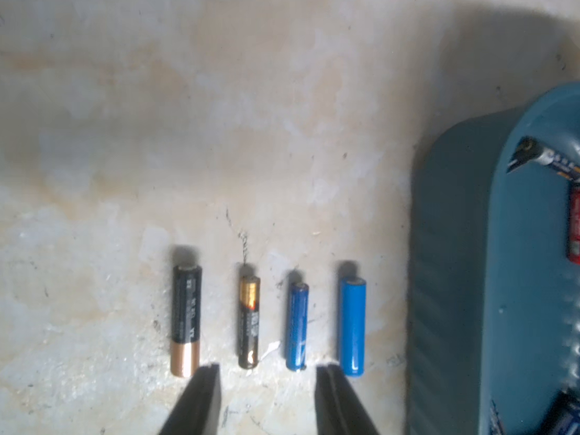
**Question:** The blue battery at [354, 287], left or right of the fingertips, and how much, in mm? No need to be exact.
**Answer:** right: 40 mm

**Question:** Is the black-and-copper battery at [186, 304] to the gripper's left or to its right?
**Answer:** left

